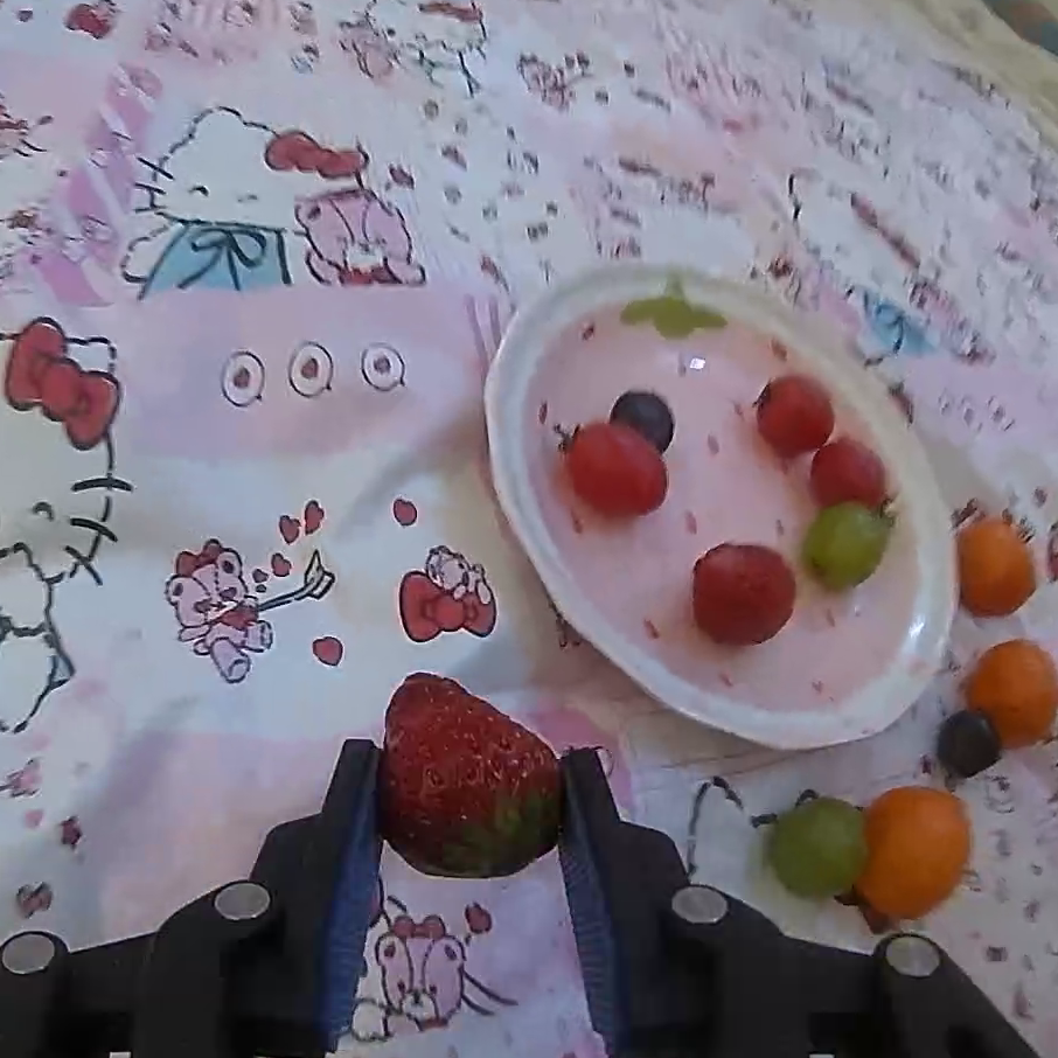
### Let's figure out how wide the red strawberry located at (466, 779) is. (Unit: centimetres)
2.9cm.

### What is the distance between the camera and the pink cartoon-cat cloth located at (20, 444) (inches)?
7.2in.

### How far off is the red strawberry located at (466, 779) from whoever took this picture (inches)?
4.2in.

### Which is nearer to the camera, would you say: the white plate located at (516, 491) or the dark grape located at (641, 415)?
The white plate.

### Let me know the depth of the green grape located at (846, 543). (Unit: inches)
9.3in.

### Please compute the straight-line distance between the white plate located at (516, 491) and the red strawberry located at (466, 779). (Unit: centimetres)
11.9cm.

